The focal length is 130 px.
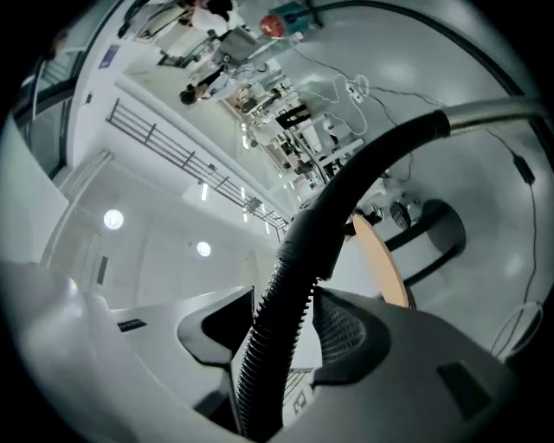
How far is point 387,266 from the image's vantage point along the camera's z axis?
2.244 ft

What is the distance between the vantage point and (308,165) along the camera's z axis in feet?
7.320

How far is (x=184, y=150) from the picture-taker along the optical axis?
2871 millimetres
